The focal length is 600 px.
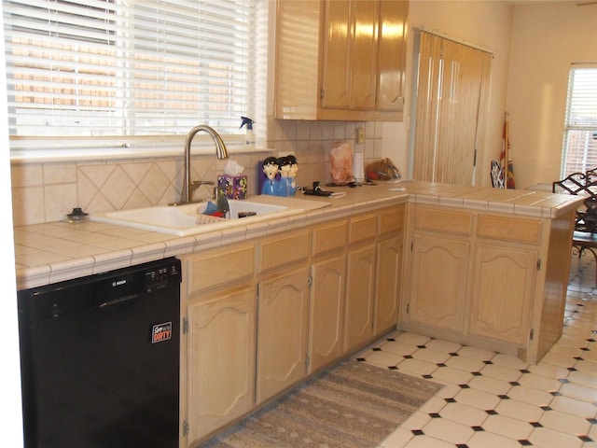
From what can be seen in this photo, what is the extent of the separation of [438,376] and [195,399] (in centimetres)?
147

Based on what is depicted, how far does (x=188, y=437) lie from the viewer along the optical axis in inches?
87.9

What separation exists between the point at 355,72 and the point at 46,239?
2155mm

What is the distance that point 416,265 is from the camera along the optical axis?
12.0ft

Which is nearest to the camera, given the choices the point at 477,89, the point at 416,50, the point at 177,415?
the point at 177,415

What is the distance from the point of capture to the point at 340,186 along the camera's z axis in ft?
12.5

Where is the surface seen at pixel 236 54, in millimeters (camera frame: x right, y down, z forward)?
(-339, -924, 3254)

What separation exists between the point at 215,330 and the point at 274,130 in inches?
60.2

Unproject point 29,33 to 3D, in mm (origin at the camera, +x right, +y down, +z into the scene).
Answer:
(-1018, -722, 2256)

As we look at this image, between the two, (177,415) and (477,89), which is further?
(477,89)

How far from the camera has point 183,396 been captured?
2.18 meters

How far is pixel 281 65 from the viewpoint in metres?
3.37

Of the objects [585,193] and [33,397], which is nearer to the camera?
[33,397]

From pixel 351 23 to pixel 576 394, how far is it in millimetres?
2332

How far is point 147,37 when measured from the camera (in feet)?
8.95

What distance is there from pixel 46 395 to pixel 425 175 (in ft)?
12.8

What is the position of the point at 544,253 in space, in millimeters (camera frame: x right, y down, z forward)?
(1331, 159, 3229)

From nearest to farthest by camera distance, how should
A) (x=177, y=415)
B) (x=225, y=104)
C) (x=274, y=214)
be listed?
1. (x=177, y=415)
2. (x=274, y=214)
3. (x=225, y=104)

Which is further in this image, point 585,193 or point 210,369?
point 585,193

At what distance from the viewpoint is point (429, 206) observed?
3564mm

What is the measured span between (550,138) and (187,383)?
6191 millimetres

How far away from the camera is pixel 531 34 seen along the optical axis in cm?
701

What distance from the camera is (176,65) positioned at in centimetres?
291
